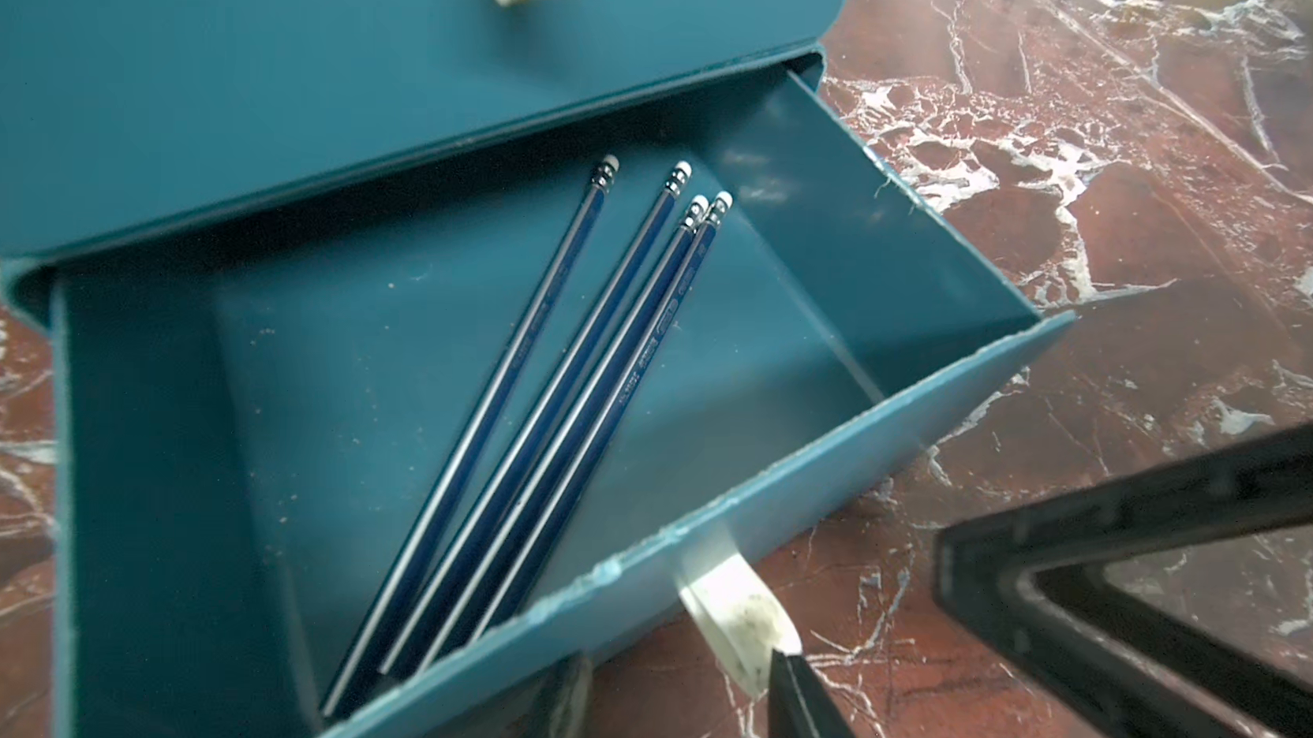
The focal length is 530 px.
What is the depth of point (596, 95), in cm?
12.1
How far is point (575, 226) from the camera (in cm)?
19.3
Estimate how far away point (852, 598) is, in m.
0.151
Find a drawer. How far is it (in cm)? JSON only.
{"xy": [282, 348], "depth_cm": 16.1}
